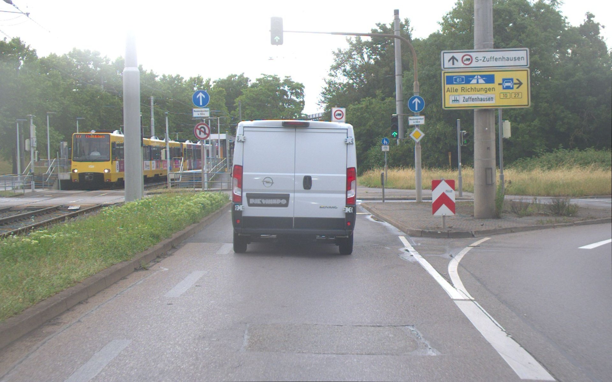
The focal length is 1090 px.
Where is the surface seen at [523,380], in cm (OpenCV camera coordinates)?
(153, 134, 763)

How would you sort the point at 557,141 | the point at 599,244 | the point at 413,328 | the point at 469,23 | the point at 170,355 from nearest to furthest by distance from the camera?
the point at 170,355
the point at 413,328
the point at 599,244
the point at 557,141
the point at 469,23

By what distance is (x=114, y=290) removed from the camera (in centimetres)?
1258

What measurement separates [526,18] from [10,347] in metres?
66.6

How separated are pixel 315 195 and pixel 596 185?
31640 mm

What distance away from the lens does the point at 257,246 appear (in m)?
17.0

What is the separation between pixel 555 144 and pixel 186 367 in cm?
6320

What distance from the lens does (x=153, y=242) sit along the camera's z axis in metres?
17.1

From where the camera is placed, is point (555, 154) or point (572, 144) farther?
point (572, 144)

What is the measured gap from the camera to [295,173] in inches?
669

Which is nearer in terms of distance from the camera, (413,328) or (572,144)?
(413,328)

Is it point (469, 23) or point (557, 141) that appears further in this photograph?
point (469, 23)

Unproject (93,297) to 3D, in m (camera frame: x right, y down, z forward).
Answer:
(-2.28, 1.20, 11.86)

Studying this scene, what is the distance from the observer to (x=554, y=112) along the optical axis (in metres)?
69.5

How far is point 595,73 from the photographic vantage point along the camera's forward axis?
225 ft

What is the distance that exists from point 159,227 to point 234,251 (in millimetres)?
1736

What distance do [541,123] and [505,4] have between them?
8.60 m

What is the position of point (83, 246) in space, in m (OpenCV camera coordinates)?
(-3.16, 0.85, 15.72)

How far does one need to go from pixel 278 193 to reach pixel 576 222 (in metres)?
12.7

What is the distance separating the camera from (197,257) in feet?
55.5

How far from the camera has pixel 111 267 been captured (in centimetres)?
1361

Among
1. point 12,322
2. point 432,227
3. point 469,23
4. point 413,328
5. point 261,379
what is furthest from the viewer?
point 469,23

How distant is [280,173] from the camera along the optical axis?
1697 centimetres
